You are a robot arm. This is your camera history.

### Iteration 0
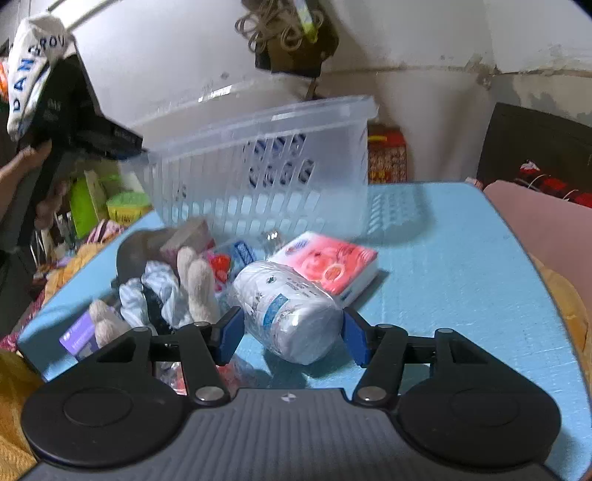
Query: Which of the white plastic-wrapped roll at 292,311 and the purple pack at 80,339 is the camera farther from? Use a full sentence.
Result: Between the white plastic-wrapped roll at 292,311 and the purple pack at 80,339, the more distant from the lens is the purple pack.
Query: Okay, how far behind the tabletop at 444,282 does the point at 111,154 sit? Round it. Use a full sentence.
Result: In this image, the point at 111,154 is behind the tabletop at 444,282 by roughly 2in.
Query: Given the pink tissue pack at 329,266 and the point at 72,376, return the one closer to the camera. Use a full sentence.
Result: Weighing the pink tissue pack at 329,266 against the point at 72,376 for camera distance, the nearer is the point at 72,376.

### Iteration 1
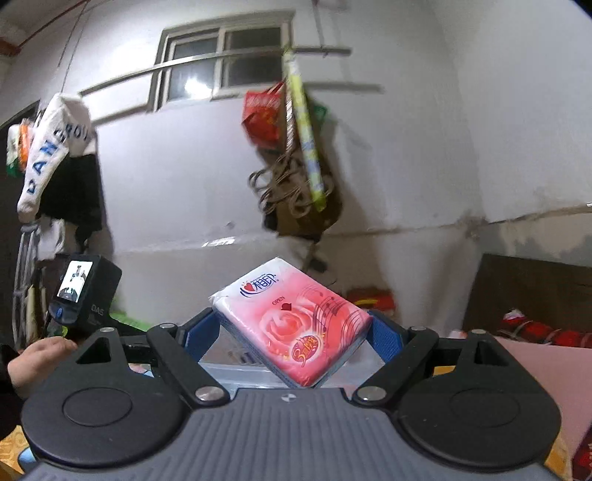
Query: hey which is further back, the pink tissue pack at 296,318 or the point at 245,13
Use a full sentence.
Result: Of the pink tissue pack at 296,318 and the point at 245,13, the camera is farther from the point at 245,13.
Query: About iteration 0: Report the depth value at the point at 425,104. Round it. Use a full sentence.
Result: The range from the camera to the point at 425,104 is 37in.
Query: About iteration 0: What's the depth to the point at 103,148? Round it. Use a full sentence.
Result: The distance between the camera and the point at 103,148 comes out to 9in.
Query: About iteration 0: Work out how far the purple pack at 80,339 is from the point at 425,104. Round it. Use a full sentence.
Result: The straight-line distance between the purple pack at 80,339 and the point at 425,104 is 49in.
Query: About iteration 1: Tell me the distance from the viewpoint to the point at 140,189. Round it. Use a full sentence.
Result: In camera coordinates, the point at 140,189 has a depth of 46in.
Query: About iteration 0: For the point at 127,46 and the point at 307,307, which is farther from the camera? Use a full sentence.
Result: Depth comparison of the point at 127,46 and the point at 307,307: the farther is the point at 127,46.
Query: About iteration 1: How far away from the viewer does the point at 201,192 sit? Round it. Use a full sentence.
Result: The range from the camera to the point at 201,192 is 45in.
